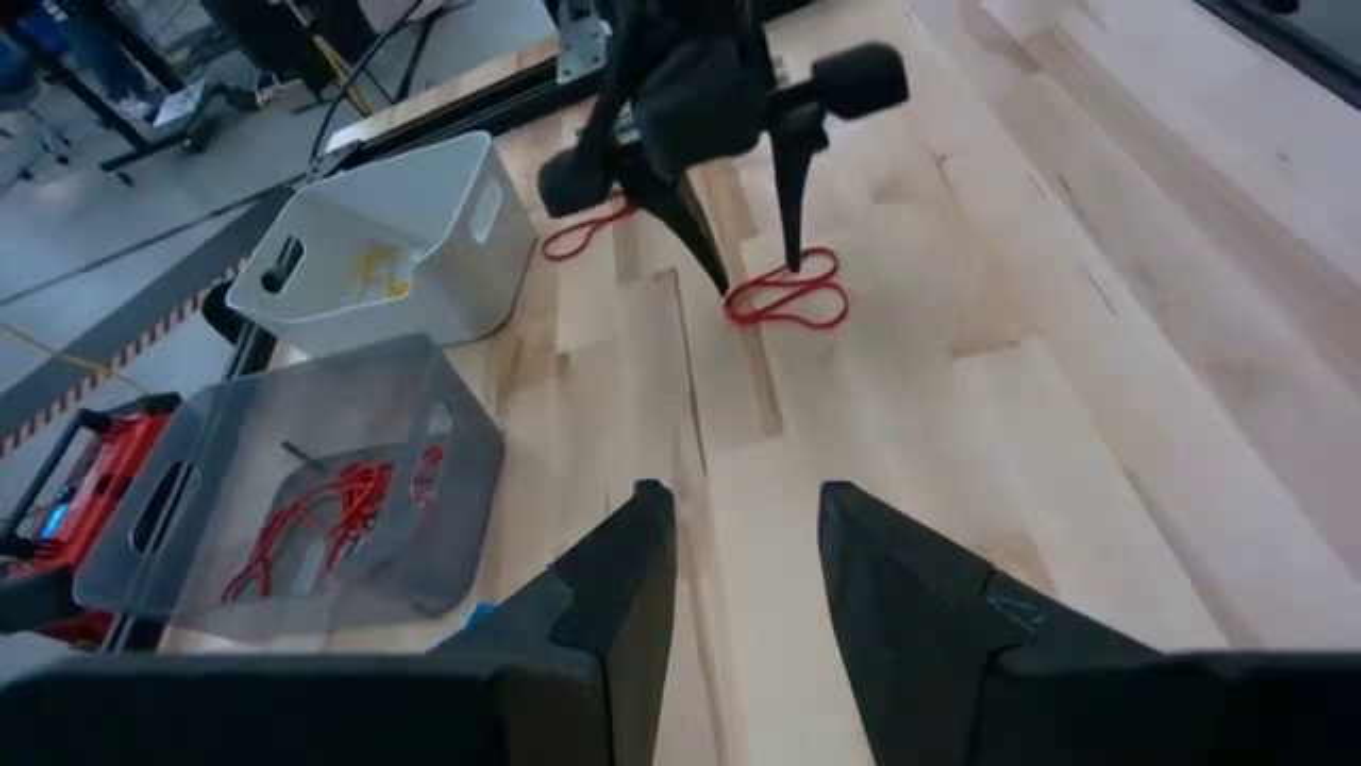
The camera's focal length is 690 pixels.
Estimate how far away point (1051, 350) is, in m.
0.326
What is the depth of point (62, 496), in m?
1.441
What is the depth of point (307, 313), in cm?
53.7
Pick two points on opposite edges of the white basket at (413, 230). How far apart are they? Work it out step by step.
Actual span ≈ 21.3 cm
Opposite edges: (242, 312), (527, 217)
Span in pixels = √((527 − 242)² + (312 − 217)²) = 300 px
